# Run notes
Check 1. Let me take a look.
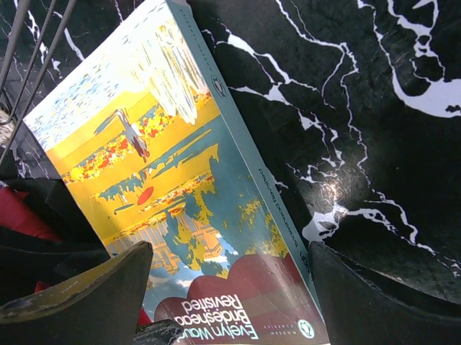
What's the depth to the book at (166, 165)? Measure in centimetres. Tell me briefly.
15.6 cm or so.
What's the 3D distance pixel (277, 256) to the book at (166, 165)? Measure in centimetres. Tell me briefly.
Around 7.7 cm.
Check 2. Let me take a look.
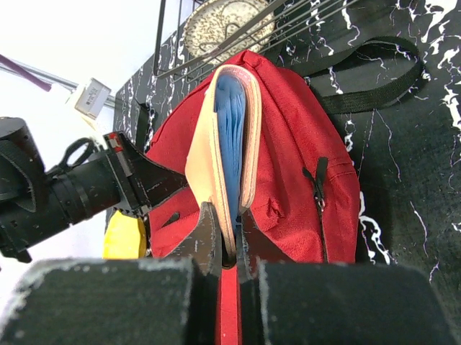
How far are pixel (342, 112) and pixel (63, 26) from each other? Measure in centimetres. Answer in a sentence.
I get 72.2 cm.
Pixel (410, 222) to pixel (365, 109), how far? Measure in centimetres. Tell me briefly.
Just about 13.9 cm.
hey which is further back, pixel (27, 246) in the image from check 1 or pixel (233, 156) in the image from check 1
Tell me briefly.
Farther: pixel (27, 246) in the image from check 1
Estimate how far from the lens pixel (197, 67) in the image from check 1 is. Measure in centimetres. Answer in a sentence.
It's roughly 13.2 cm from the lens.
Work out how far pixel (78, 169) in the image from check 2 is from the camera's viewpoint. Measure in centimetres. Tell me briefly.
Maybe 29.3 cm.
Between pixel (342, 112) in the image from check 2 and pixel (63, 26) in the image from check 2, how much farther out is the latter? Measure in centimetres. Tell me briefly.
Just about 34.4 cm.
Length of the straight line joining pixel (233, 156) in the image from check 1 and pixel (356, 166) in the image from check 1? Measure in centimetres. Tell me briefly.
About 5.7 cm apart.
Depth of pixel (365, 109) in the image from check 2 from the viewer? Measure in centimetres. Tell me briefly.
Somewhere near 33.4 cm.
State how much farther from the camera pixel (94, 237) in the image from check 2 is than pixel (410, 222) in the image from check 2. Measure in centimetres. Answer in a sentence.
That's about 52.2 cm.
